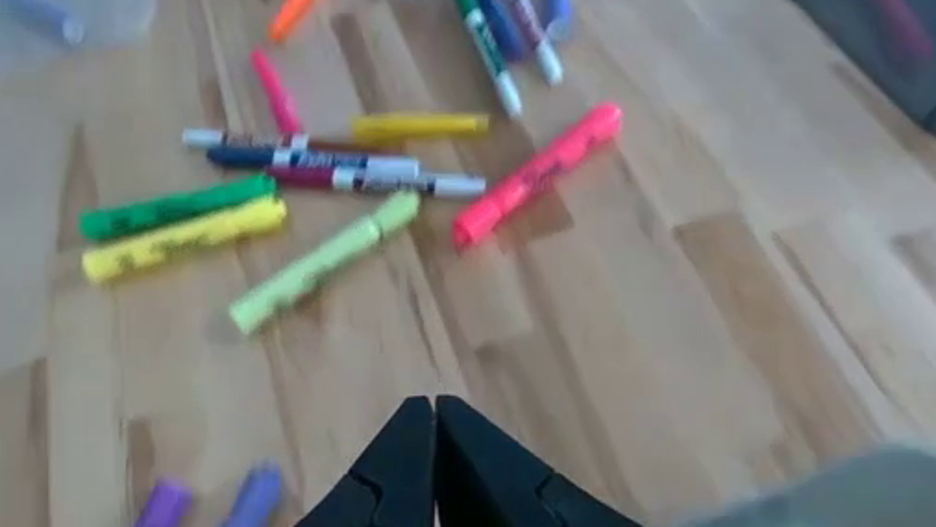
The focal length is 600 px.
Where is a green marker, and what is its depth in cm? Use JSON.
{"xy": [117, 222], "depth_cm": 35.9}
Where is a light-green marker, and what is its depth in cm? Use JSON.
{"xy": [293, 281], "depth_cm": 32.3}
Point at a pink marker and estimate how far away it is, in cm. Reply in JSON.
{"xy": [282, 102], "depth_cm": 39.3}
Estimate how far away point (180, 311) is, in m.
0.34
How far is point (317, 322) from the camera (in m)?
0.33
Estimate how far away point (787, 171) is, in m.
0.32
